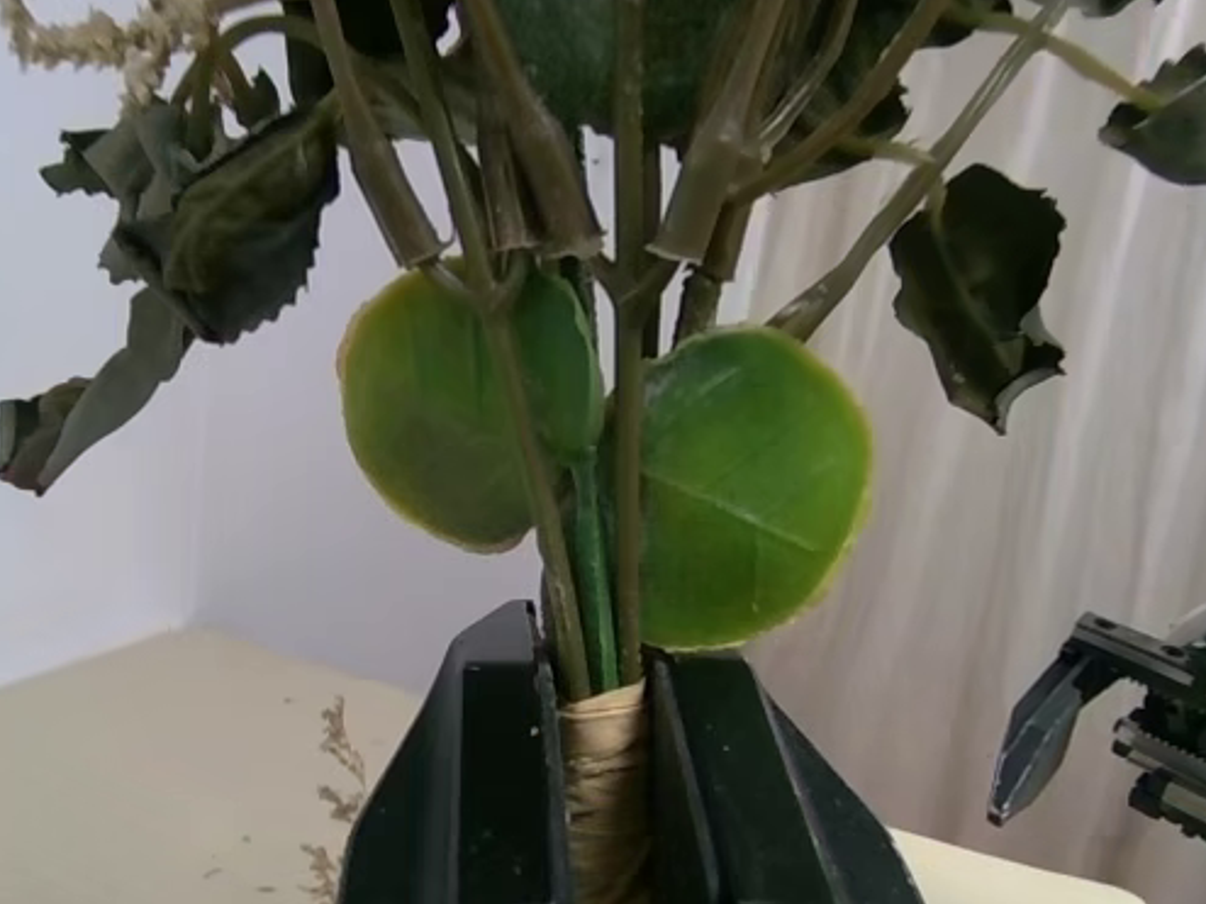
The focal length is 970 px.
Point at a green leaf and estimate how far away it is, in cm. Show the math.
Pixel: (756, 430)
Endpoints: (754, 633), (759, 329)
Apparent size = sqrt((759 - 754)**2 + (633 - 329)**2) = 304 px
Actual size ~ 2.6 cm
Depth = focal length * actual size / apparent size = 970 * 2.6 / 304 = 8.3 cm
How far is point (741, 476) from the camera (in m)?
0.082
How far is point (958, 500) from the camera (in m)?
1.034
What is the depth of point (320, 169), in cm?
9.4
